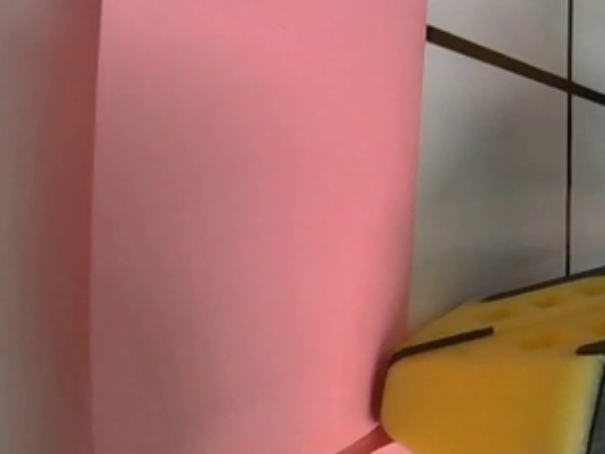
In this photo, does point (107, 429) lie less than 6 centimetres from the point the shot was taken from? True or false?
False.
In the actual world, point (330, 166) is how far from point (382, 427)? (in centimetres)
5.6 centimetres.
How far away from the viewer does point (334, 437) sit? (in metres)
0.147 metres.
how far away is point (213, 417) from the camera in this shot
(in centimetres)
12.1 centimetres.
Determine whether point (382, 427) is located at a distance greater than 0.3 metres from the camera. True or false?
False.
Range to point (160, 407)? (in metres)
0.113 metres.
